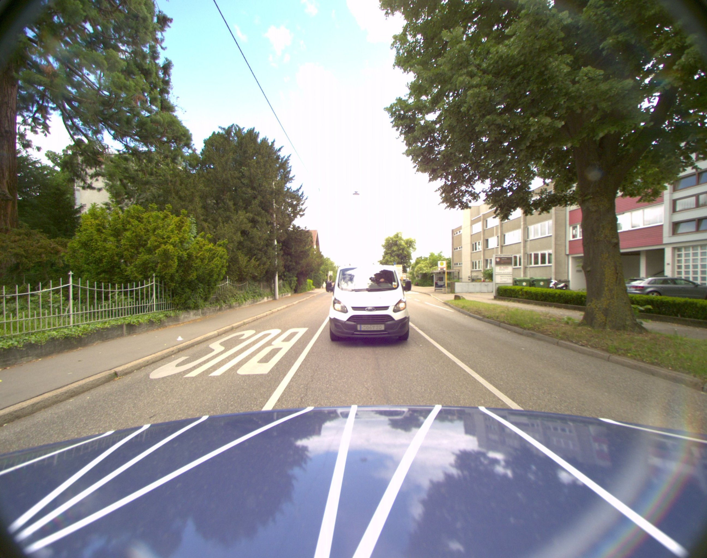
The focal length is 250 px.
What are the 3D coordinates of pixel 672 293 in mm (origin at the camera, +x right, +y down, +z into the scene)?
(17922, 687, 13993)

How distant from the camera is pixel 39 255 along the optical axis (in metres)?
9.83

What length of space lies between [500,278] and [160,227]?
19.1 metres

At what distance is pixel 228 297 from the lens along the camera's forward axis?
39.2ft

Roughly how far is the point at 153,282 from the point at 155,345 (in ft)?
8.16

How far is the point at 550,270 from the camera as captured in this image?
26997 mm

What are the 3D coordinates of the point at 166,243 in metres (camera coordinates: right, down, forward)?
(-5.90, -1.21, 7.77)

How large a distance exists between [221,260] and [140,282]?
2.68m

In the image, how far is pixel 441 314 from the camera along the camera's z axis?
39.0 feet

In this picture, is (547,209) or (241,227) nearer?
(547,209)

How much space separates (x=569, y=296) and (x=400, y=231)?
5822 cm

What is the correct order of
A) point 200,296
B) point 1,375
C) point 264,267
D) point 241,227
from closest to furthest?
point 1,375 → point 200,296 → point 241,227 → point 264,267

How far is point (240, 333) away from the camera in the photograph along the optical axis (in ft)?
27.6

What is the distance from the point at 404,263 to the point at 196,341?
62547 mm

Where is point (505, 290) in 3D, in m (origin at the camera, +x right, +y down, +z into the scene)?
(9.98, 0.56, 16.42)

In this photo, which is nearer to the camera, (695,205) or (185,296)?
(185,296)

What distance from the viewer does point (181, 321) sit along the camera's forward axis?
28.5 ft

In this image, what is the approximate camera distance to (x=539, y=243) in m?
28.5

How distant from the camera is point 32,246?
9.78 meters

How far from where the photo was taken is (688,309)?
7568 mm

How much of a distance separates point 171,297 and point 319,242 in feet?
166

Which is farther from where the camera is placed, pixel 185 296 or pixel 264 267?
pixel 264 267

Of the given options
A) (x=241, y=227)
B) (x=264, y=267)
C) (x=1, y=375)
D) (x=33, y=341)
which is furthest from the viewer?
(x=264, y=267)
